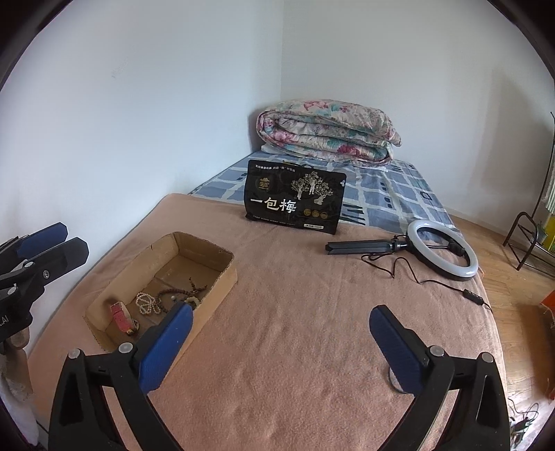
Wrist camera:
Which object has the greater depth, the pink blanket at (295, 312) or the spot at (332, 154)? The spot at (332, 154)
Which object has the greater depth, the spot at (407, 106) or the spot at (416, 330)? The spot at (407, 106)
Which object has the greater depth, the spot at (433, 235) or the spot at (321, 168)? The spot at (321, 168)
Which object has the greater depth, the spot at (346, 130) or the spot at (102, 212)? The spot at (346, 130)
